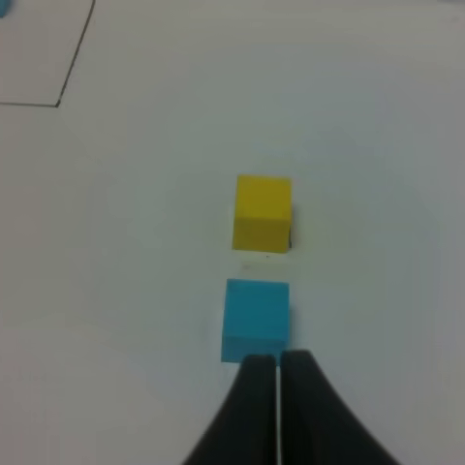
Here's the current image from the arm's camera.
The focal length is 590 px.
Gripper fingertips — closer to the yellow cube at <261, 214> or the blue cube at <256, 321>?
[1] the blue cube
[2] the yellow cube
1

